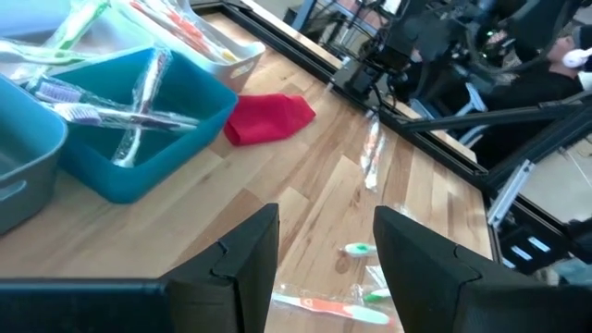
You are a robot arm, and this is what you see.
Question: what is distance of the teal bin at <148, 120> to the camera
Report lengths in millimetres.
Answer: 308 millimetres

Question: Does the teal bin at <148, 120> appear on the left or right relative to the tool tip?
Answer: left

